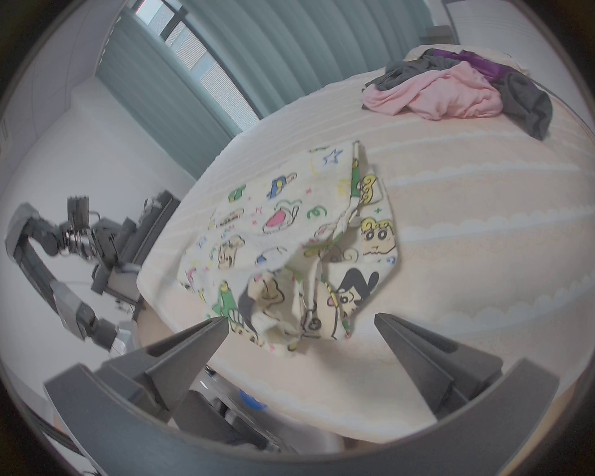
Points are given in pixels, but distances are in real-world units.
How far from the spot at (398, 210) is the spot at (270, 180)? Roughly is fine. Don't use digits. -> nineteen centimetres
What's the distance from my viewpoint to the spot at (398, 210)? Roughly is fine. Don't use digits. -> fourteen centimetres
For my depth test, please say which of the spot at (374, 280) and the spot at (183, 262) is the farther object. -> the spot at (183, 262)
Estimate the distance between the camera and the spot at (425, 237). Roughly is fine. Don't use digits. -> twelve centimetres
